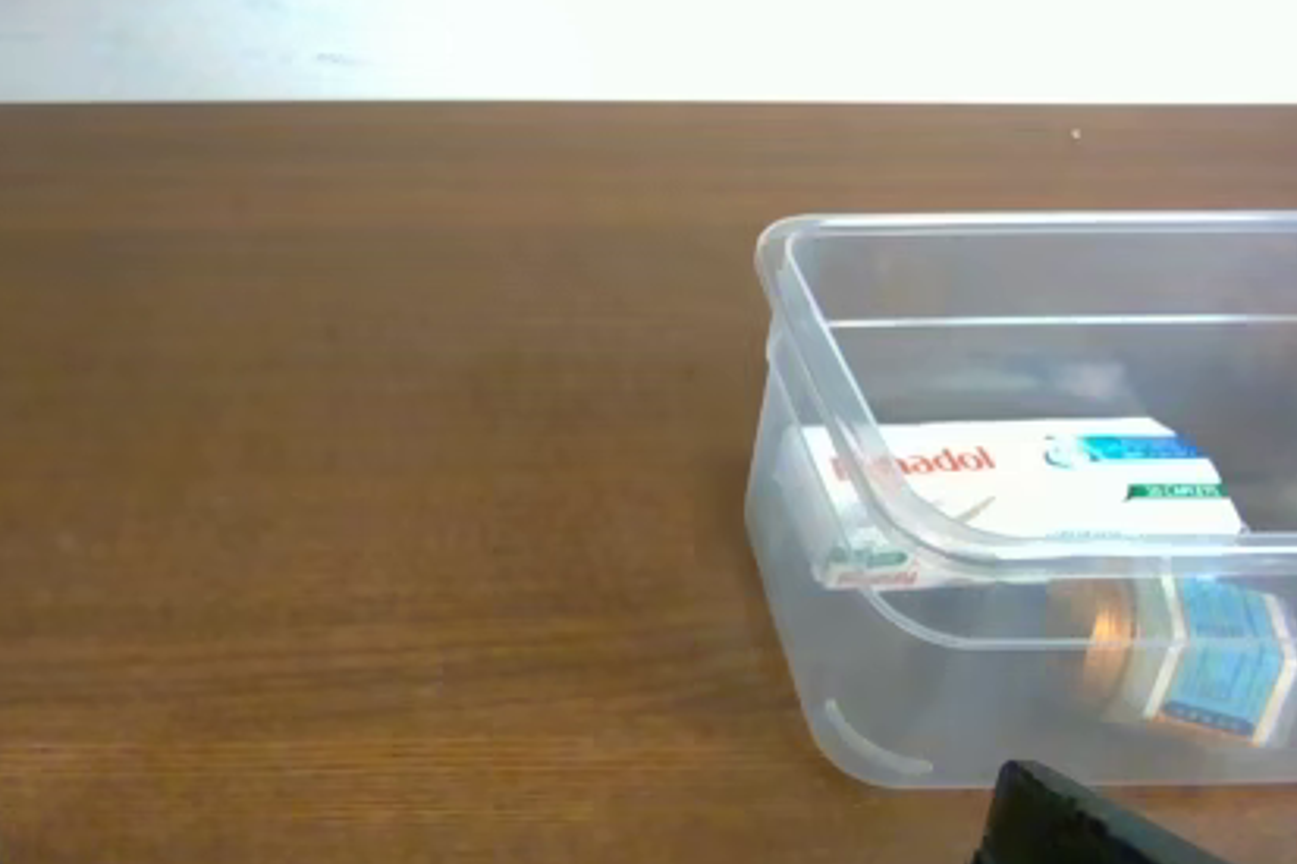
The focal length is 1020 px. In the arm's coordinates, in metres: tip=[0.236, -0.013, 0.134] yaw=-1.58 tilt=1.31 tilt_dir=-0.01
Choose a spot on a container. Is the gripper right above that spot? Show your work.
Container: at (1264, 331)
Where the gripper would land: below the image
Gap right in the image ≈ 0.236 m
Gap up in the image ≈ 0.213 m
Image right, in the arm's axes = (cos(yaw), sin(yaw)) = (cos(-1.58), sin(-1.58)) = (-0.009, -1.000)
Image up, in the arm's axes = (-sin(yaw), cos(yaw)) = (1.000, -0.009)
Move = gap right * image right + gap up * image up = 0.236 * (-0.009, -1.000) + 0.213 * (1.000, -0.009) = (0.211, -0.238) m
Goal = tip + move = (0.236, -0.013) + (0.211, -0.238) = (0.447, -0.251) m
Length of the move = sqrt(0.211^2 + (-0.238)^2) = 0.318 m
Lined up (within 0.02 m)? 0.318 >= 0.02, so no
